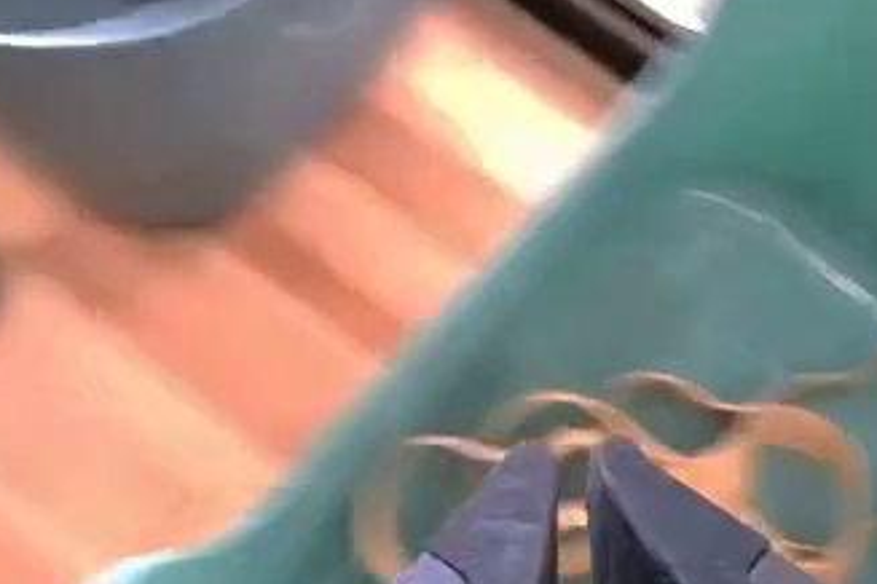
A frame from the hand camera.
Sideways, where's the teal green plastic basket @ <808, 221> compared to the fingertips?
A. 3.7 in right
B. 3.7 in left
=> A
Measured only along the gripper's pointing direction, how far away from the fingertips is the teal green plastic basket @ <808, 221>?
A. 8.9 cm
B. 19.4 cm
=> B
